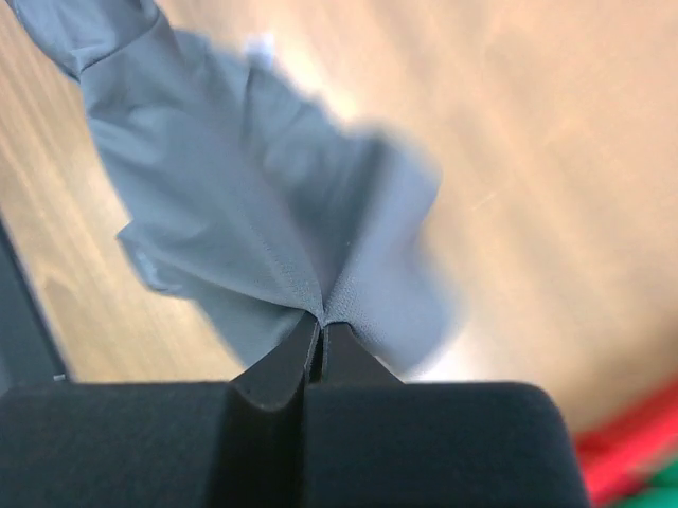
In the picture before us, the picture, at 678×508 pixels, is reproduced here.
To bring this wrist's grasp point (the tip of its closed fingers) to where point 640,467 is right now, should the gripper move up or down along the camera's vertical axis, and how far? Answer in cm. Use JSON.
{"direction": "down", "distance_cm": 11.9}

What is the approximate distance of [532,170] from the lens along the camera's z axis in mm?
368

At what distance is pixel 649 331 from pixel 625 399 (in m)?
0.06

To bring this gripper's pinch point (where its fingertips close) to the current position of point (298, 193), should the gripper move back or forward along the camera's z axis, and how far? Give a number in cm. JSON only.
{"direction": "forward", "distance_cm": 19.8}

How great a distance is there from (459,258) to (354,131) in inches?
5.71

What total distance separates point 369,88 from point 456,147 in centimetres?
9.5

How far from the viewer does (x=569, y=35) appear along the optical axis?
1.256 feet

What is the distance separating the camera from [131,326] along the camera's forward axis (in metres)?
0.35

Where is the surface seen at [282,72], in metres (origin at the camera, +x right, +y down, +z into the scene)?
(-0.054, -0.166, 0.375)

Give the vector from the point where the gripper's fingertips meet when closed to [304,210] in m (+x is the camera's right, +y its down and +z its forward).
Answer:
(-0.025, -0.057, 0.192)

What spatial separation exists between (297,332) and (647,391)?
14.63 inches

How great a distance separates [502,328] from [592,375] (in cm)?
8.6

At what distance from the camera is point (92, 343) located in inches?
13.75

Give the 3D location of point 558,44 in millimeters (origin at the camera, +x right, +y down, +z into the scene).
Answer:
(201, -196, 382)

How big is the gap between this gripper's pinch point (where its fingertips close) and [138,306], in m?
0.27

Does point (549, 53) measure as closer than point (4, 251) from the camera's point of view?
No

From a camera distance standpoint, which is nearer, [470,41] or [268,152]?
[268,152]

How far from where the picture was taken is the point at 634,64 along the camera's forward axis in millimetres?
380

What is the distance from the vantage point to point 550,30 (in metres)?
0.38

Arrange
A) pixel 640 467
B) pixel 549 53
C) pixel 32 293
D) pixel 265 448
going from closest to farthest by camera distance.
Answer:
pixel 265 448 → pixel 640 467 → pixel 32 293 → pixel 549 53

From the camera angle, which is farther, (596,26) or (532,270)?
(596,26)

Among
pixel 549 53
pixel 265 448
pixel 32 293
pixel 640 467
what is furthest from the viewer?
pixel 549 53

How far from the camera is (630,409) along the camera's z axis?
1.113 feet

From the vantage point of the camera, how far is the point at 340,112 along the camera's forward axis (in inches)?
14.64

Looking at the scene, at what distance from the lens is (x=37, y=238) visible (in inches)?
14.11

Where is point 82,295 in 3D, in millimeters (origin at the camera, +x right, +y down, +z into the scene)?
(-223, 34, 353)

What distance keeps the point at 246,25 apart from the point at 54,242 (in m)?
0.26
